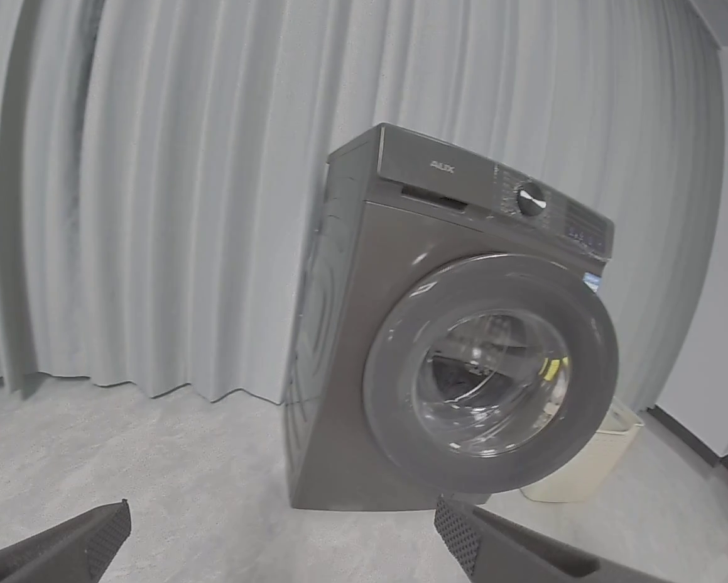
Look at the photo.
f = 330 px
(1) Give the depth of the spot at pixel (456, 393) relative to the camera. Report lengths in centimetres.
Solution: Roughly 81.4 centimetres
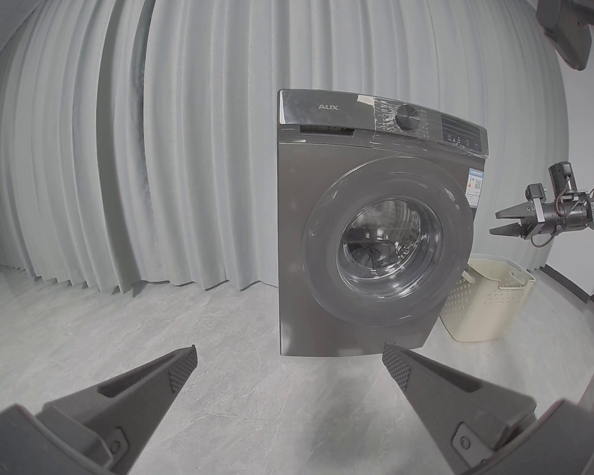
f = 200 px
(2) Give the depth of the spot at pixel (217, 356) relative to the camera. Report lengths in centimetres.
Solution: Roughly 65.9 centimetres
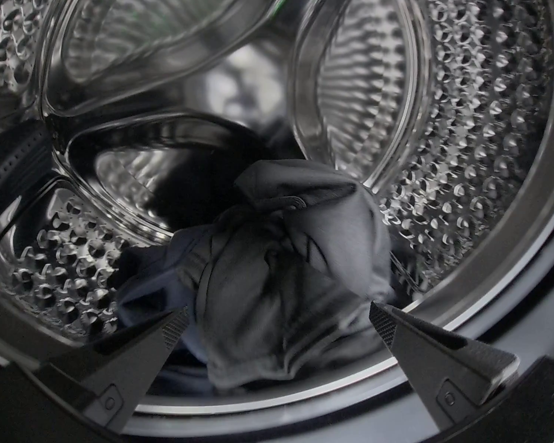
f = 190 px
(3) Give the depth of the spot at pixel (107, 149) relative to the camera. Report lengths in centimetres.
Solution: Roughly 17.6 centimetres
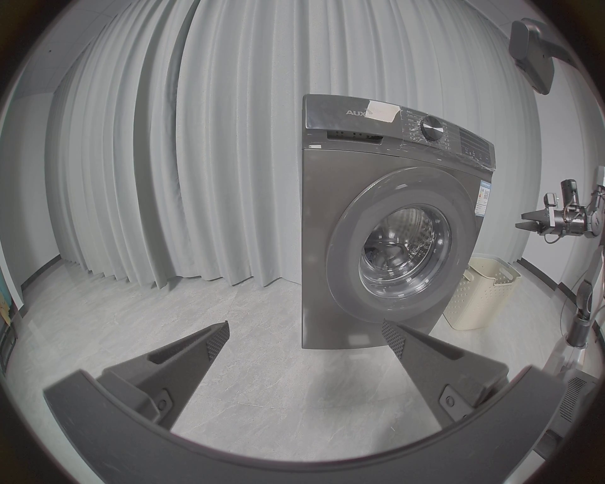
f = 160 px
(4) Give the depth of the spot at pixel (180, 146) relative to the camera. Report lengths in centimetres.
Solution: Roughly 66.9 centimetres
